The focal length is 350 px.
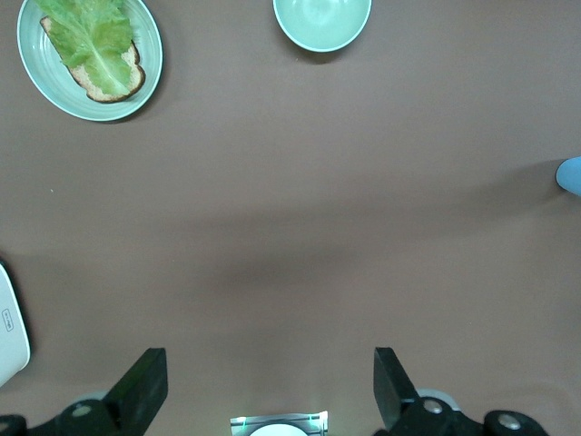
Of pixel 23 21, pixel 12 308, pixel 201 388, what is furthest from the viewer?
pixel 201 388

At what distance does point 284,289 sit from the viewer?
634mm

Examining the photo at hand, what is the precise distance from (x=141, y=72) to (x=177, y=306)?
39.2 centimetres

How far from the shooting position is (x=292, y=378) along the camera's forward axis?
683 millimetres

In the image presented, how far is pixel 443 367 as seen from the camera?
2.277 feet

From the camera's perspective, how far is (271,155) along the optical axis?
574 millimetres

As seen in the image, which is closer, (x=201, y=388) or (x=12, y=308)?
(x=12, y=308)

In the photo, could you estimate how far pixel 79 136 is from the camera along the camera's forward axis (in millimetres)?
551

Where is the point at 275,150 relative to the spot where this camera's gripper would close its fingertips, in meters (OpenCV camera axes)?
(-0.019, -0.179, 0.407)

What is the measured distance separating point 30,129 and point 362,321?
64.3 centimetres

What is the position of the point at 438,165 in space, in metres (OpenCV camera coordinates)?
(0.244, -0.095, 0.591)

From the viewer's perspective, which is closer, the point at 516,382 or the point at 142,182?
the point at 142,182

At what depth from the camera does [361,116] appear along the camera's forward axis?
565mm

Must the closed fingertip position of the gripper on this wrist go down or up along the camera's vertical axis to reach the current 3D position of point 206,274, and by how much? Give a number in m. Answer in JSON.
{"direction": "down", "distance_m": 0.031}

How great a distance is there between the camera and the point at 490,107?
57.1 cm

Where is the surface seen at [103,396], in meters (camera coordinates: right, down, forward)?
(-0.367, 0.336, 0.672)

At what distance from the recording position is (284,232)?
0.608 meters

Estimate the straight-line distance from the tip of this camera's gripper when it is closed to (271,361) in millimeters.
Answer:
548

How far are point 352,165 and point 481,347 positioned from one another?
44.7 centimetres

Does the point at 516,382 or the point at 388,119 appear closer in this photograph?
the point at 388,119

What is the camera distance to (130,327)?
2.096 feet

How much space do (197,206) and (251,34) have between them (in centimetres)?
28.1

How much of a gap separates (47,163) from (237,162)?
30.3 cm

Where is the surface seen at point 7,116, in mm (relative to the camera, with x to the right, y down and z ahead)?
(-440, -162, 538)

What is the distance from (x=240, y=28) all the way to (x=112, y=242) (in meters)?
0.404

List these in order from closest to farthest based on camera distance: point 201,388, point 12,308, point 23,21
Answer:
point 23,21 → point 12,308 → point 201,388

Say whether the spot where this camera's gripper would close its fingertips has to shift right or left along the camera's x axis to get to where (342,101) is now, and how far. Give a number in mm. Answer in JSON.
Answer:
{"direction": "right", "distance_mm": 89}
